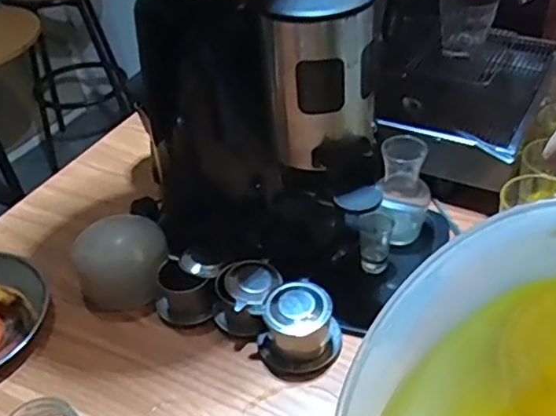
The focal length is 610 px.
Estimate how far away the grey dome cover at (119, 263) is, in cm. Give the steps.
Opposite edges: (119, 214), (119, 312)
True size ≈ 12.1 cm
Apparent size = 312 - 214 = 98 px
Depth = focal length · true size / apparent size = 610 · 12.1 / 98 = 75.3 cm
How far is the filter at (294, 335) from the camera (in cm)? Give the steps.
Opposite edges: (299, 280), (299, 378)
True size ≈ 10.7 cm
Apparent size = 378 - 280 = 98 px
Depth = focal length · true size / apparent size = 610 · 10.7 / 98 = 66.6 cm
